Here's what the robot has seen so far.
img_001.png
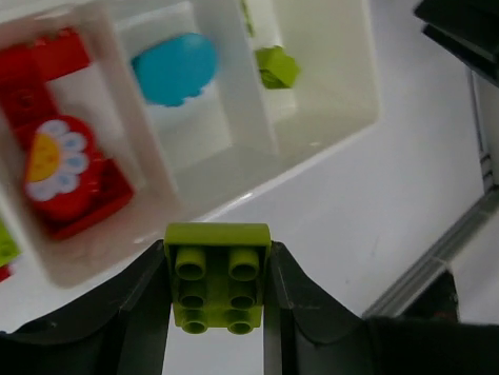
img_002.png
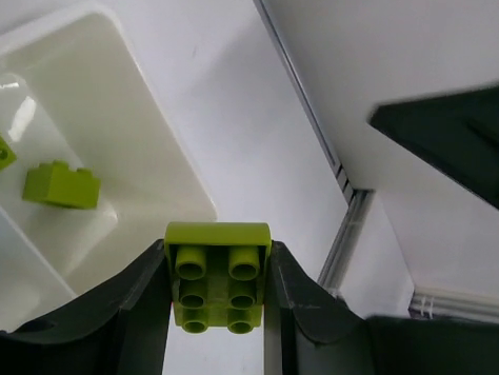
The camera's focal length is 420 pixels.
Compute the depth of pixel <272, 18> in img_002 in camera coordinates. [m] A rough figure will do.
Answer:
0.49m
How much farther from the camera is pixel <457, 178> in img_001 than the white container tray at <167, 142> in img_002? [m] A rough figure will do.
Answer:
0.35m
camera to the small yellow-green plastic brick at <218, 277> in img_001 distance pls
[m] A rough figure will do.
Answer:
0.13m
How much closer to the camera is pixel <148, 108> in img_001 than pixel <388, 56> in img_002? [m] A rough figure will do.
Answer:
0.16m
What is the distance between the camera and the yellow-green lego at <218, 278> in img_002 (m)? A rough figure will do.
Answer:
0.13m
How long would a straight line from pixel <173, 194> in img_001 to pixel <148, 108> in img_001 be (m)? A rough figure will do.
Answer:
0.08m
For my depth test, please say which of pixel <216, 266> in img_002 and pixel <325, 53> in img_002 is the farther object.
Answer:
Pixel <325, 53> in img_002
